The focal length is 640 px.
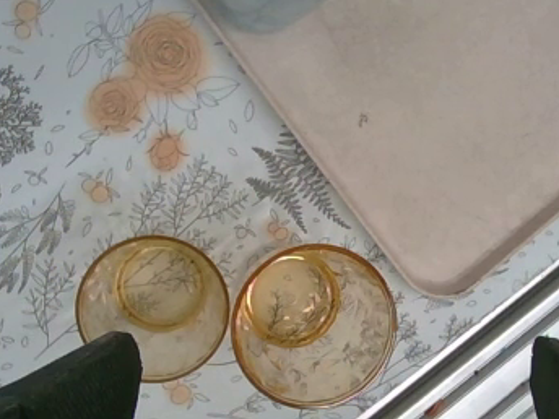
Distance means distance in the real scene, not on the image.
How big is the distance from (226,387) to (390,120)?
0.646 feet

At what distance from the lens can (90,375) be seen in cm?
12.0

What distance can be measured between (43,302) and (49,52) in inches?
5.64

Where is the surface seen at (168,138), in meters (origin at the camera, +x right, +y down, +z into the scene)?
(-0.065, -0.041, 0.387)

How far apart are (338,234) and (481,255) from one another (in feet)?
0.322

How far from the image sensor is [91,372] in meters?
0.121

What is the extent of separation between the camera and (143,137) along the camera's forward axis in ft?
1.264

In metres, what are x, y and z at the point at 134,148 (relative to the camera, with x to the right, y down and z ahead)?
(-0.085, -0.035, 0.385)

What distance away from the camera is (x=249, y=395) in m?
0.400

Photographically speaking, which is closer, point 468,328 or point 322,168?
point 322,168

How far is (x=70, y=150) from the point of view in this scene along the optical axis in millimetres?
380

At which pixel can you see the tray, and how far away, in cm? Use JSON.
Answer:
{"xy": [528, 72], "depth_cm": 41.3}

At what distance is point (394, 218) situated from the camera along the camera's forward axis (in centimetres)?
40.5

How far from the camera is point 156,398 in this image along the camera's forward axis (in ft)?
1.286

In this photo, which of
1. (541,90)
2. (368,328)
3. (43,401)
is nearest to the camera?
(43,401)

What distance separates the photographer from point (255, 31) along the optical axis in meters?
0.389

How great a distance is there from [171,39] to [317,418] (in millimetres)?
251
